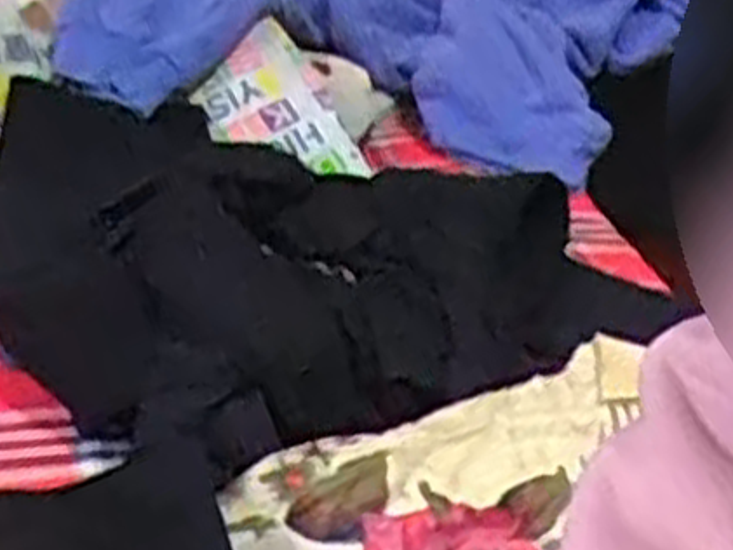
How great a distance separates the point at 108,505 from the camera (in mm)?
646

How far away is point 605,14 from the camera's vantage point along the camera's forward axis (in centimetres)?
126.6

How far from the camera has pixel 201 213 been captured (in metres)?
0.824

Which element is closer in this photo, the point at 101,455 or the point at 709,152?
the point at 101,455

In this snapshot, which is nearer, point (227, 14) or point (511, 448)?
point (511, 448)

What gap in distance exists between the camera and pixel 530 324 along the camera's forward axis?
909 mm

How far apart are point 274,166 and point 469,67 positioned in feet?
1.226

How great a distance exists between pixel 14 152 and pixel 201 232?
0.707 ft

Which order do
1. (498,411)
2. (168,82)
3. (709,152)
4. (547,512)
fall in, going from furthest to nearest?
(709,152)
(168,82)
(498,411)
(547,512)

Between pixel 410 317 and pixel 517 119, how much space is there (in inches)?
15.83

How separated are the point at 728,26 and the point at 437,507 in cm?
116.7

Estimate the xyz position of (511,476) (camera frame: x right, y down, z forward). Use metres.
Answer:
(0.080, 0.111, 0.718)

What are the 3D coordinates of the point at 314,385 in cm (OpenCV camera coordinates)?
(-3.1, 6.6, 78.4)

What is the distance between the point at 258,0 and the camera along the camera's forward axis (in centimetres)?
119.7

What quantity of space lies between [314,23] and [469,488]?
0.653 m

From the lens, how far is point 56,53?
101.2cm

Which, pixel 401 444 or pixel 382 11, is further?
pixel 382 11

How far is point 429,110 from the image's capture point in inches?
46.67

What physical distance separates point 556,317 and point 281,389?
25.2 centimetres

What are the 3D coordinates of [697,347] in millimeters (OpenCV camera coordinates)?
(104, 23, 404)

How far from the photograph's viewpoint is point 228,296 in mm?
757

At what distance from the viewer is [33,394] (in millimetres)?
769

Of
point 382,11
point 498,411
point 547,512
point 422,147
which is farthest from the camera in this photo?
point 382,11
